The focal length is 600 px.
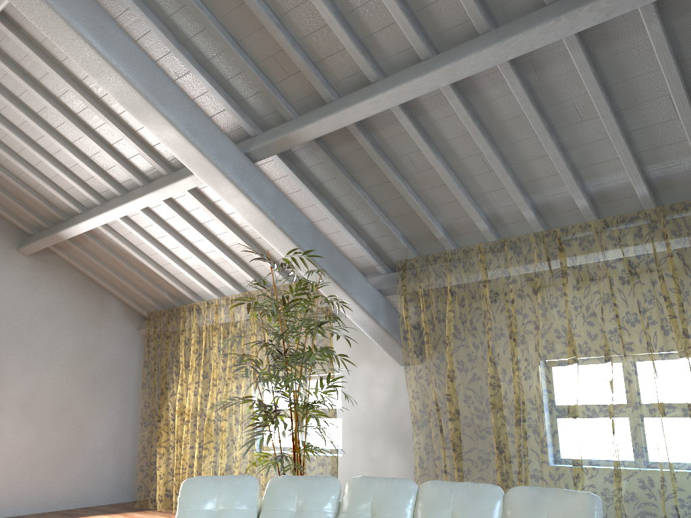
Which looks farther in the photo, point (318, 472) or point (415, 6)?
point (318, 472)

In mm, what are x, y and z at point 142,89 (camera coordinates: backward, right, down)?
(-4265, -1450, -1209)

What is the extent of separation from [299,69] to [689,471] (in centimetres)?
820

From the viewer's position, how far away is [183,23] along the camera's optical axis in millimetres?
4390

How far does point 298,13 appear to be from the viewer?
4051mm

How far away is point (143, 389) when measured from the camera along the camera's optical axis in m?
18.5

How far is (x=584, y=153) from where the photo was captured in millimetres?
4315

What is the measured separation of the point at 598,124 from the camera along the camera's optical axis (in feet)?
13.4

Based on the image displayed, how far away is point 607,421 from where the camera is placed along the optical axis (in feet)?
31.8

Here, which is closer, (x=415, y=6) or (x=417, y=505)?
(x=417, y=505)

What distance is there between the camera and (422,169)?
490cm

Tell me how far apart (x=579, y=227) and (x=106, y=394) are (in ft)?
26.5

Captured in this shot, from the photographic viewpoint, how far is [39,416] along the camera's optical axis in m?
7.61

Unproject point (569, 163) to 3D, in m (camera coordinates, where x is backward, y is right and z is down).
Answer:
(-4.41, 1.65, -0.70)

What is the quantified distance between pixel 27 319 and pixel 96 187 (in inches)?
94.7

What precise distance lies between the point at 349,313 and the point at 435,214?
53.9 inches

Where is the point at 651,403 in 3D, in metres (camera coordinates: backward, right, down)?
(-9.05, 4.63, 2.18)

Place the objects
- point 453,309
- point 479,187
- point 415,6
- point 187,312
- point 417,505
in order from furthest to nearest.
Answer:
point 187,312
point 453,309
point 479,187
point 415,6
point 417,505

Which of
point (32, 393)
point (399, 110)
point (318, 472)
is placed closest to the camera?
point (399, 110)

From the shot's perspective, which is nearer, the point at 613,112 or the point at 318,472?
the point at 613,112

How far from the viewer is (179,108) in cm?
449

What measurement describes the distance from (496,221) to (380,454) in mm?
2967

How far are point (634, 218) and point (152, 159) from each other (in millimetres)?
7922
